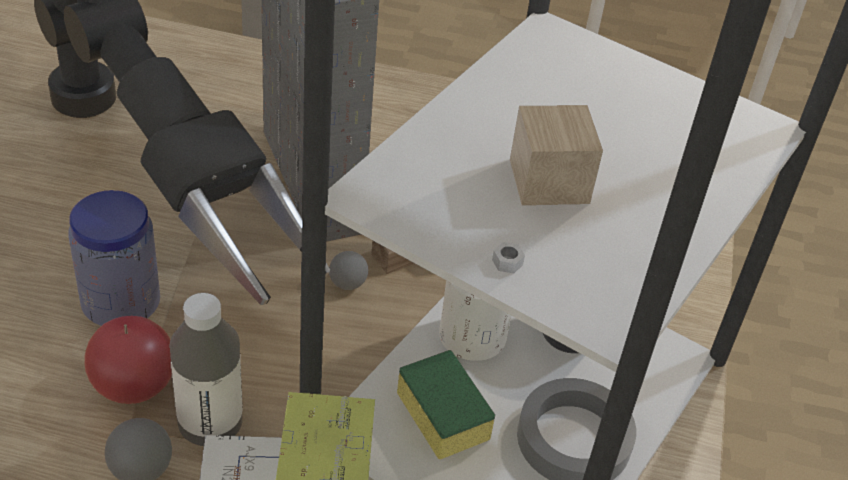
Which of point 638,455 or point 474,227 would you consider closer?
point 474,227

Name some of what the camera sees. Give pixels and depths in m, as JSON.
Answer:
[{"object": "sponge", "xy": [445, 404], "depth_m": 1.068}, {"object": "block", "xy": [555, 154], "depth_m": 0.853}]

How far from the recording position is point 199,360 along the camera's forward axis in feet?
3.254

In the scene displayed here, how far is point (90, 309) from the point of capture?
3.749 ft

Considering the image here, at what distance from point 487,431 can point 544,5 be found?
1.261 ft

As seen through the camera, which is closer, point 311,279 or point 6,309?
point 311,279

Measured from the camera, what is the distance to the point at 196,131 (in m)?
1.096

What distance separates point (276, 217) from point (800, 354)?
1.306 meters

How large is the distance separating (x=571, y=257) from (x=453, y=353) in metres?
0.288

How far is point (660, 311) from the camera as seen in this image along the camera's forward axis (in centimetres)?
72.5

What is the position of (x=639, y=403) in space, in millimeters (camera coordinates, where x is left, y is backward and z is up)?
(-205, -1135, -155)

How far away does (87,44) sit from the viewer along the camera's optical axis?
113.4 centimetres

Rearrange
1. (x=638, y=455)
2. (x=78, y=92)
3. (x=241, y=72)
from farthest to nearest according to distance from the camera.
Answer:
(x=241, y=72)
(x=78, y=92)
(x=638, y=455)

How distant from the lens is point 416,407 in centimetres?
108.1

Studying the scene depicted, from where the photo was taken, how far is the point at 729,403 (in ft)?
6.663

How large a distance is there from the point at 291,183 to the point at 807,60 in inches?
72.63

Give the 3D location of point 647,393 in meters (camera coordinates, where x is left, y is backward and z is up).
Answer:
(-0.214, -1.145, -0.147)

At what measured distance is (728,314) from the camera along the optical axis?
1.139 metres
